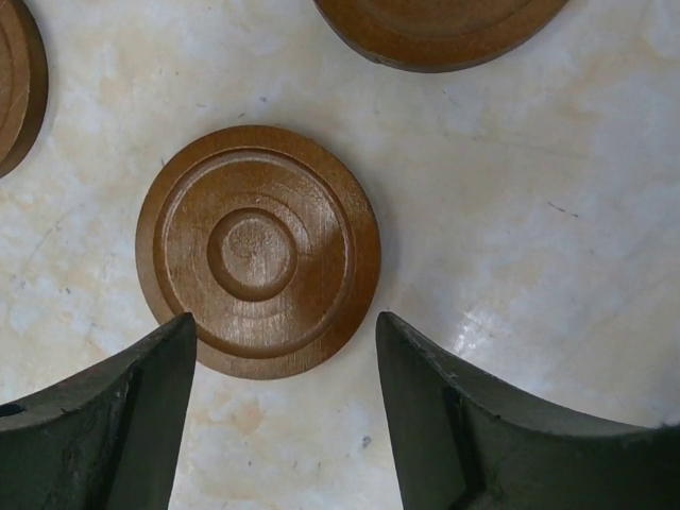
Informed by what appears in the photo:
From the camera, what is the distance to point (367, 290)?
0.190 m

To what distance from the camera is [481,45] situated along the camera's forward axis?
0.565 ft

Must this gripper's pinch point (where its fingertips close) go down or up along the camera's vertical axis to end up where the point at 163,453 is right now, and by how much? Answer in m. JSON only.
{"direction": "down", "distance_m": 0.025}

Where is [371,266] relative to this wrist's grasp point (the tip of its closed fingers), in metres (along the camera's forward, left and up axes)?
(0.040, -0.030, 0.017)

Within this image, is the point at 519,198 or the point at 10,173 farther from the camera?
the point at 10,173

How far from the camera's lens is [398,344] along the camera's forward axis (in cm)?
12.0

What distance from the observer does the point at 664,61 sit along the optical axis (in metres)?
0.174

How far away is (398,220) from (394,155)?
2.7cm

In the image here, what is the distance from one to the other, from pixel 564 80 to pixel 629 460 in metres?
0.167

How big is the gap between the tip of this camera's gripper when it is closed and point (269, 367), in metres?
0.060

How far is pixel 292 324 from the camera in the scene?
197 millimetres

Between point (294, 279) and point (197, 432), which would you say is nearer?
point (294, 279)

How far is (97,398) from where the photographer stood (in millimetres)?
75

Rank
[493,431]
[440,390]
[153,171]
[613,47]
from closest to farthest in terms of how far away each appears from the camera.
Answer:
[493,431] < [440,390] < [613,47] < [153,171]

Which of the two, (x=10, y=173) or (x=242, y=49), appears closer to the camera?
(x=242, y=49)

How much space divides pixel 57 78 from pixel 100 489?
0.688 ft

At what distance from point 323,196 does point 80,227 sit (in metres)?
0.126

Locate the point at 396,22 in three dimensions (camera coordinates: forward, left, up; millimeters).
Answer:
(176, -21, 88)

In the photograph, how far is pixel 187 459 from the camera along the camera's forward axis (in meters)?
0.226

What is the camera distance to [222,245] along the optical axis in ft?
0.658

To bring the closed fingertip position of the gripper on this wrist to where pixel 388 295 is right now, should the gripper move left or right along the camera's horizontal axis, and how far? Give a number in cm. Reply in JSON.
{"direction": "right", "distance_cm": 3.8}

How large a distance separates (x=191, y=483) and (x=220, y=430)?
0.036m

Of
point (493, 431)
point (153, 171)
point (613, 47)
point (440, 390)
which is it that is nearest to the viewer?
point (493, 431)

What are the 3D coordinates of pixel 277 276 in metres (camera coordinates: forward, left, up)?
(0.198, 0.027, -0.009)

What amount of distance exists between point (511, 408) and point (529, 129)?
136mm

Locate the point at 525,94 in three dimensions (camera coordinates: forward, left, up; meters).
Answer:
(0.182, -0.070, 0.061)

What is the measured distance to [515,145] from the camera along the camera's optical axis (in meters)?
0.184
